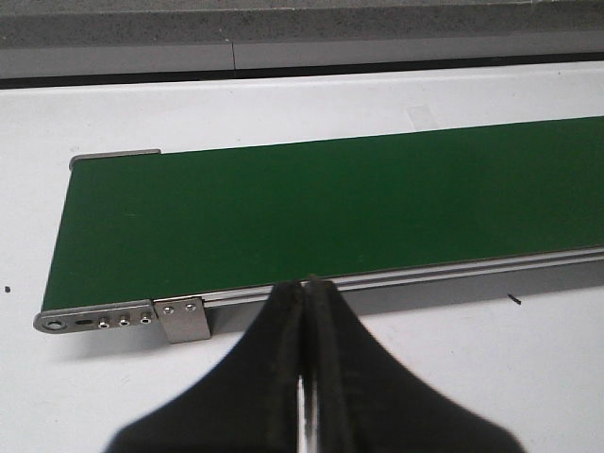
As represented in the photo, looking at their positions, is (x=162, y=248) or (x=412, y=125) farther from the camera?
(x=412, y=125)

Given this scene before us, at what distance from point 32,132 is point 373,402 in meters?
0.57

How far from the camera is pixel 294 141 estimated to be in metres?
0.54

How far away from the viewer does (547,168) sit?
0.43m

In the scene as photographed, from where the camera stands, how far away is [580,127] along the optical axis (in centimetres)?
46.7

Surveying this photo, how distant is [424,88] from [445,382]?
0.38 m

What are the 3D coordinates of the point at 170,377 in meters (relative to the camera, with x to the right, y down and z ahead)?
(-0.103, 0.134, 0.363)

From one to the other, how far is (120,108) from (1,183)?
0.15m

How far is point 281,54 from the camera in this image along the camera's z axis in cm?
59.2

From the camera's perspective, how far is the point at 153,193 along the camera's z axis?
0.39m

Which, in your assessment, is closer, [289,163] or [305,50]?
[289,163]

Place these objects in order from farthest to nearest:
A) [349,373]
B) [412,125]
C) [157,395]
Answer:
[412,125], [157,395], [349,373]

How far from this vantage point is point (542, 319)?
1.329ft

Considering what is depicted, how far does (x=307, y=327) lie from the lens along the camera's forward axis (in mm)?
105

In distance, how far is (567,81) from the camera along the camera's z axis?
2.054ft

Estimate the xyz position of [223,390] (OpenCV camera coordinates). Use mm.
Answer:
(-12, 27, 69)

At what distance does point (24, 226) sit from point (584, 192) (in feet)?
1.70

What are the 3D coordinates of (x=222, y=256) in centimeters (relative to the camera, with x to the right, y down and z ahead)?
(-6.2, 3.9, 35.4)

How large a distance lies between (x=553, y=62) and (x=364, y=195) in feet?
1.44

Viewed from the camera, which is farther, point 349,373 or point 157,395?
point 157,395

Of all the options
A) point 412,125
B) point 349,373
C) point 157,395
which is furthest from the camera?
point 412,125

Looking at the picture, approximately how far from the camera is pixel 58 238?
1.182 feet

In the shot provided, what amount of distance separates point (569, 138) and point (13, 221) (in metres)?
0.55
